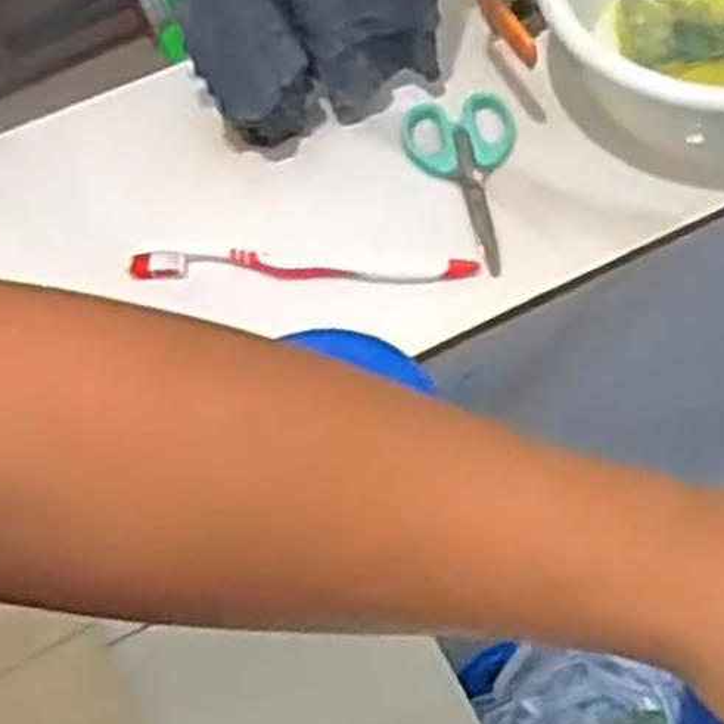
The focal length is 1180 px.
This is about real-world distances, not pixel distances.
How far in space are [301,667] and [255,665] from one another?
0.020 metres

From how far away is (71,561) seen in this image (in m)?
0.311

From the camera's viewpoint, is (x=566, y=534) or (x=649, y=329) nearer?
(x=566, y=534)

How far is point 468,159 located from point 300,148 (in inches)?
3.98

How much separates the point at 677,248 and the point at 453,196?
126 millimetres

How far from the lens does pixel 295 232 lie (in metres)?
0.645

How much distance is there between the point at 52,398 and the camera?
0.302 meters

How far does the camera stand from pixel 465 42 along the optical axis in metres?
0.712

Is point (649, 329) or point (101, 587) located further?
point (649, 329)

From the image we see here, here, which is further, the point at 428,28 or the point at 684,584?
the point at 428,28

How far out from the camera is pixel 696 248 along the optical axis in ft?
2.116

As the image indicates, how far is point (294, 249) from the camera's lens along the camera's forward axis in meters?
0.637

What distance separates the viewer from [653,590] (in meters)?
0.332

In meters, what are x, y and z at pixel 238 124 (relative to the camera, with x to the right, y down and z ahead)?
(-0.072, -0.139, 0.698)

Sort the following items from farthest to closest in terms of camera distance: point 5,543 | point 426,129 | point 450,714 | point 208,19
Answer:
point 426,129 → point 208,19 → point 450,714 → point 5,543

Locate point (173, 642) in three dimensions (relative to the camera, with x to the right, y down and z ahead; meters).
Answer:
(-0.082, 0.122, 0.530)

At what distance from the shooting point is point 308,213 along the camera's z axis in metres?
0.653

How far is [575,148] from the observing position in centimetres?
65.4

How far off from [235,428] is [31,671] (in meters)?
1.258

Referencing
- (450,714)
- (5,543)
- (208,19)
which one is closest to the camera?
(5,543)

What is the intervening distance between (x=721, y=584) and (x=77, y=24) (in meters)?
1.874

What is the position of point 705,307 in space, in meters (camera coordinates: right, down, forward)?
(0.202, -0.032, 0.683)

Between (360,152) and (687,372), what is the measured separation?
0.238 meters
